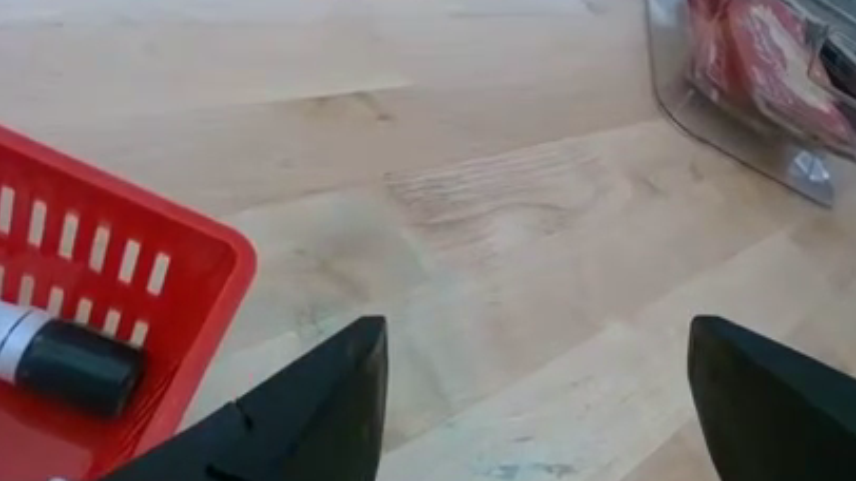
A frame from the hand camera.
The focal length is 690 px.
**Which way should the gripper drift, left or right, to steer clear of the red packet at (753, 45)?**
Left

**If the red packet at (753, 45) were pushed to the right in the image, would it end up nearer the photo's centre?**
No

